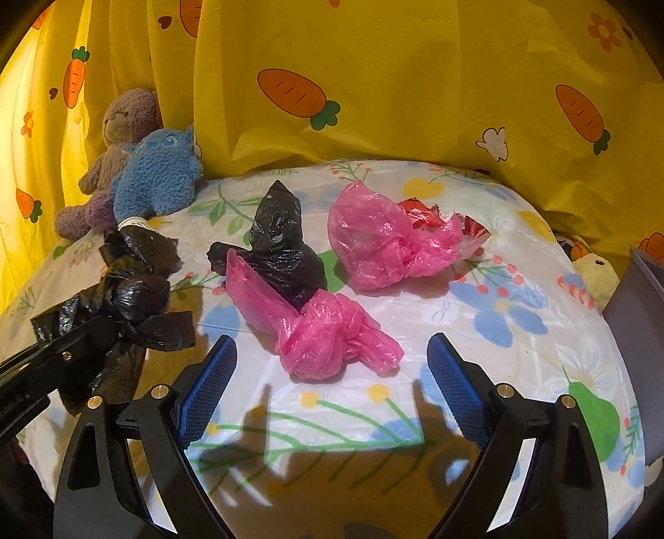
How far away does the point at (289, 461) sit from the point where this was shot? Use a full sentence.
The camera sees the point at (289, 461) at a depth of 11.6 cm.
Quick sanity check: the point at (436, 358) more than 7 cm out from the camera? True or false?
true
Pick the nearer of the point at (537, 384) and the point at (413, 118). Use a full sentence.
Measured from the camera, the closer of the point at (537, 384) and the point at (413, 118) is the point at (537, 384).
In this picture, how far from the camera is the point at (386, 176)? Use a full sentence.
Seen from the camera, the point at (386, 176) lies at a depth of 37.5 cm.
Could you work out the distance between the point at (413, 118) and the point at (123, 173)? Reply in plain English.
Straight-line distance, the point at (413, 118) to the point at (123, 173): 53.5 cm.
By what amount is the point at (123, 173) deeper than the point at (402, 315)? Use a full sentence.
Behind the point at (402, 315), at a greater camera distance, sits the point at (123, 173), by 15.6 cm.
